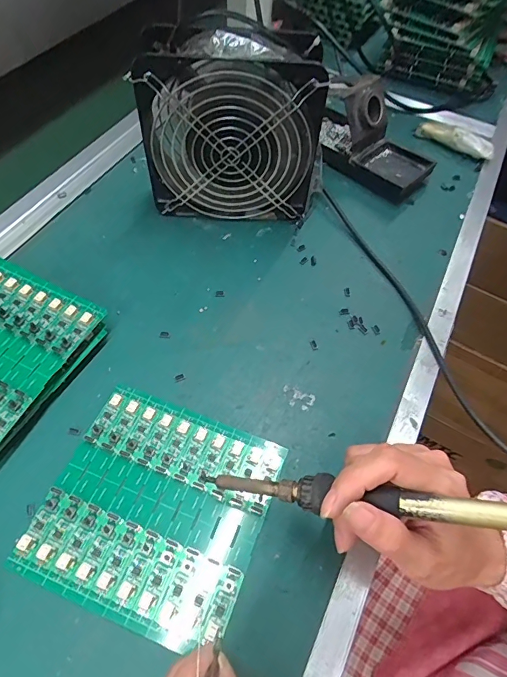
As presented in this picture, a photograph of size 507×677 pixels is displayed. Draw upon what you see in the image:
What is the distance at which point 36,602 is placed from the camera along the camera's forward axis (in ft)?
0.819

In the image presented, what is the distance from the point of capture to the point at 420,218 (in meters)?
0.443

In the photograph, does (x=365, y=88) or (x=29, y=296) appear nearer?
(x=29, y=296)

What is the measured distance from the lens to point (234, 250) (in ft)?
1.344

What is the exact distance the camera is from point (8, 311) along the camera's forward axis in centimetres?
32.5

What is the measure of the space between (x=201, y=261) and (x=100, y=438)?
18.6cm

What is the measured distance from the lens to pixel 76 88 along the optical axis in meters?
0.631

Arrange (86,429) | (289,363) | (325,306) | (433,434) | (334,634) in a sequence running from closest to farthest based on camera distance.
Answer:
(334,634) < (86,429) < (289,363) < (325,306) < (433,434)

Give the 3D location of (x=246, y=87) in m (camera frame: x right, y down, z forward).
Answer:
(-0.006, -0.191, 0.322)

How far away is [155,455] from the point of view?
11.79 inches

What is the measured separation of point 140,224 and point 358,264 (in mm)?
218

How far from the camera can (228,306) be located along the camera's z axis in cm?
37.2

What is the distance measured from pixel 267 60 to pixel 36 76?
1.540 feet

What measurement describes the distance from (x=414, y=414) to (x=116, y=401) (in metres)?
0.227

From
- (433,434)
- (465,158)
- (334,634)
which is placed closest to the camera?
(334,634)

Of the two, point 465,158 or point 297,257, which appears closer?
point 297,257

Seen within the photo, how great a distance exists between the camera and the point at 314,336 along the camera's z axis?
14.31 inches

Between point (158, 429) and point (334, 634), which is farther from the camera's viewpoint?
point (158, 429)

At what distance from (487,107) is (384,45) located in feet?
0.524

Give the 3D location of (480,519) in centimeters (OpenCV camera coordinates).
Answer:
(11.3, 9.0, 20.9)

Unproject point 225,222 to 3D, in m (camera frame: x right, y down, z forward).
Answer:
(-0.028, -0.118, 0.428)

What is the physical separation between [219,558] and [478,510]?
0.155m

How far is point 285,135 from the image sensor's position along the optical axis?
0.354m
